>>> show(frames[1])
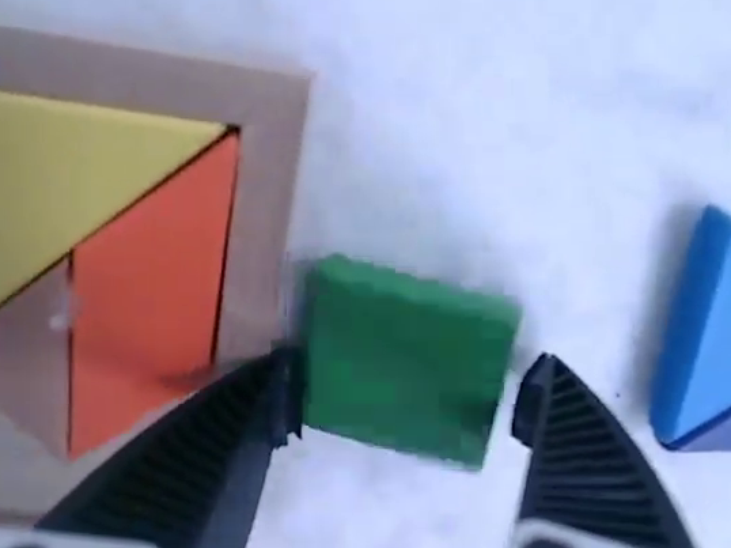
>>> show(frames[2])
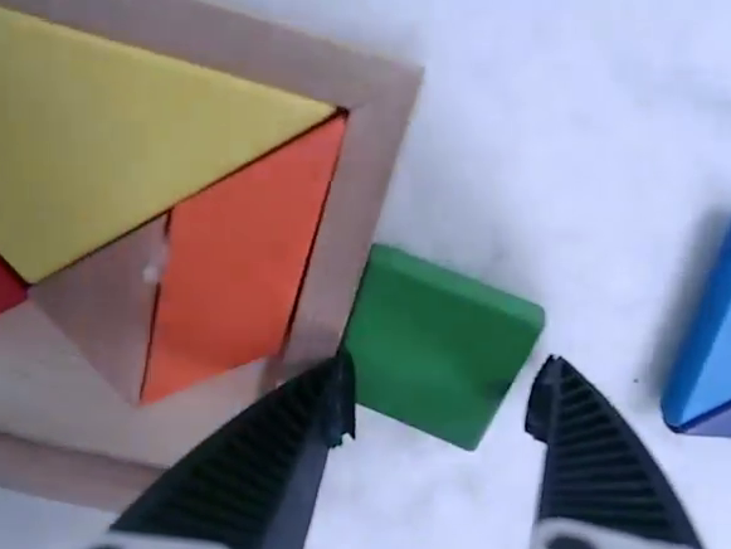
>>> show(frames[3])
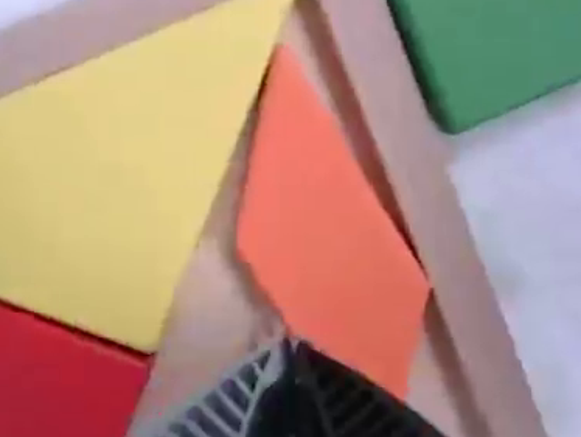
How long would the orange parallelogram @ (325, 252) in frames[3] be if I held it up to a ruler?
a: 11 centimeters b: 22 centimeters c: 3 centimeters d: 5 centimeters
d
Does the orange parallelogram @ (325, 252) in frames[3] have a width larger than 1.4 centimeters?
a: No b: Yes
b
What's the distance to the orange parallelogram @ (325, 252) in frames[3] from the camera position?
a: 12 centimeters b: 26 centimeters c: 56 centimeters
a
